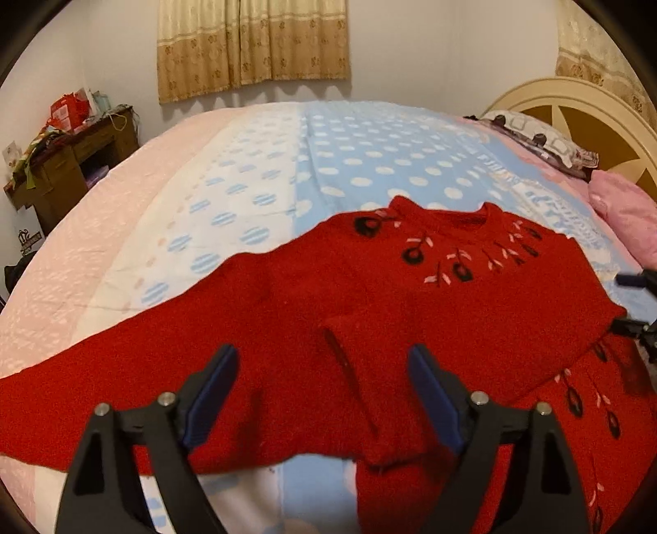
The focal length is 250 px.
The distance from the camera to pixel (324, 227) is two hundred twenty-six millimetres.
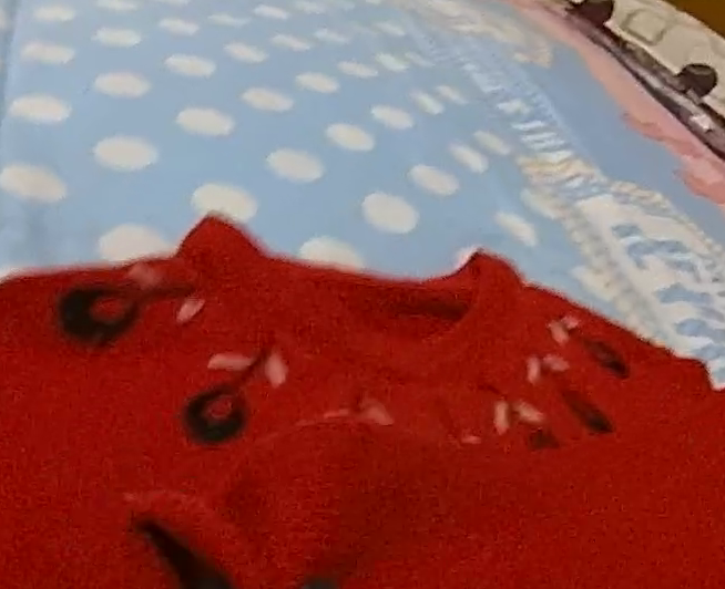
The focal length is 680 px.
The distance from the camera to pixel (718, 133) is nine hundred sixty-four millimetres.
